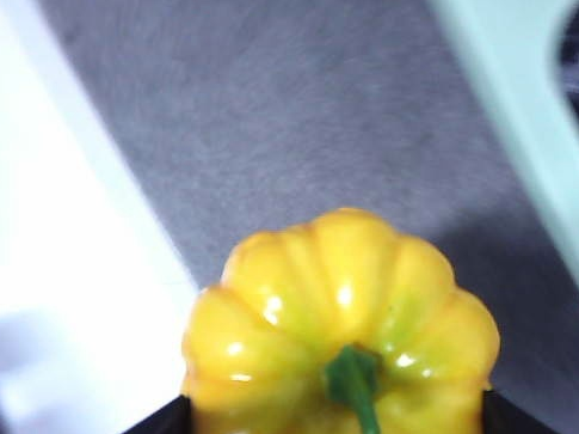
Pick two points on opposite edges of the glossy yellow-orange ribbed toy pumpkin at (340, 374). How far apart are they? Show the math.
Real span ≈ 6.7 cm
Endpoints: (190, 320), (480, 425)
Span in pixels = √((480 − 190)² + (425 − 320)²) = 308 px
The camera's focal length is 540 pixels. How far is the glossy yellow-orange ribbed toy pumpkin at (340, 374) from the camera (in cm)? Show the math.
Depth = focal length × real span / span in pixels = 540 × 6.7 / 308 = 11.7 cm
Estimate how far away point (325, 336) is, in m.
0.11
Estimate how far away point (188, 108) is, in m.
0.25
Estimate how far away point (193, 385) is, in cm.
11.6
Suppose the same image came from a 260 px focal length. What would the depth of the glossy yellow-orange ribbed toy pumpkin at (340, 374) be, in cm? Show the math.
Depth = focal length × real span / span in pixels = 260 × 6.7 / 308 = 5.7 cm
